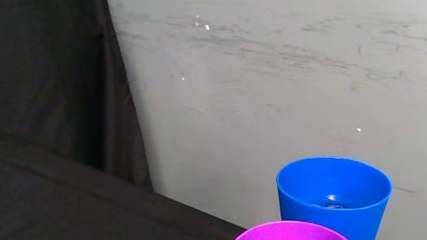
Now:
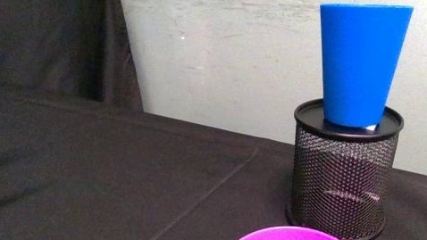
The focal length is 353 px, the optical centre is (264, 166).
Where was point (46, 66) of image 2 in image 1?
[42, 114]
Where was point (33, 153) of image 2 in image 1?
out of view
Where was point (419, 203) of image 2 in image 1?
out of view
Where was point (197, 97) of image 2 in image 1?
[200, 138]
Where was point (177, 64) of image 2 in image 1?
[178, 104]
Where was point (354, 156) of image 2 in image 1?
out of view
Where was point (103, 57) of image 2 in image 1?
[103, 98]
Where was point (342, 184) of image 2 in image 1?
out of view
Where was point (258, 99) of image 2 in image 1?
[260, 146]
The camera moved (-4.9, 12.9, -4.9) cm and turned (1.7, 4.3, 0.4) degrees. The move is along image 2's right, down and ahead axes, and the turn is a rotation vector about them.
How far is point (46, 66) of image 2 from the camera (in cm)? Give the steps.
In image 1: (42, 114)
Lens distortion: small
With the camera's turn undone = (42, 114) rotated by (-1.7, -4.3, -0.4) degrees = (4, 124)
Shift in y = 124 - 66 = 58 px
Pixels from centre = 124 - 166 = -42 px
Depth = (focal length * move down - pixels from centre * move ahead) / shift = (353 * 12.9 - (-42) * (-4.9)) / 58 = (4553.7 - 205.8) / 58 = 4347.9 / 58 = 75.0 cm
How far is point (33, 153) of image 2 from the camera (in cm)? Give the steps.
In image 1: out of view, so can't triangulate
Depth ~ 42.5 cm
